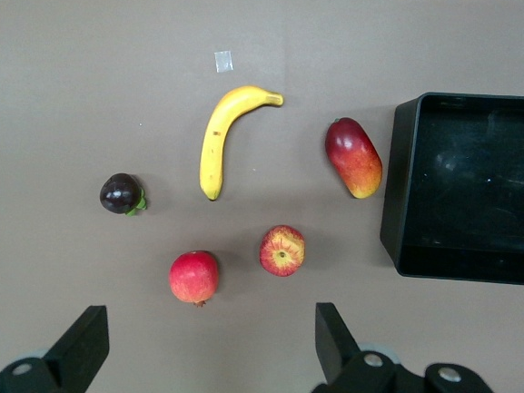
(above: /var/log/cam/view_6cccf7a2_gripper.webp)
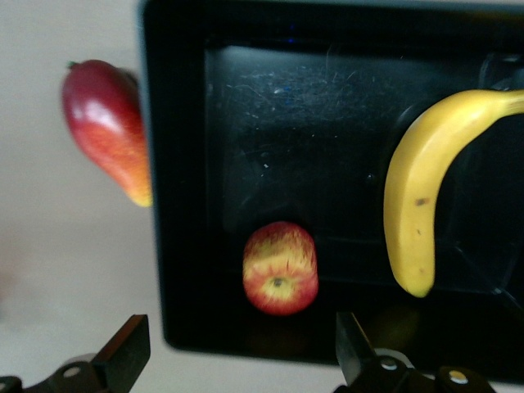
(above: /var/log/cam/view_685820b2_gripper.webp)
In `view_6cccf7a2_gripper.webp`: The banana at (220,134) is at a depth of 20 inches.
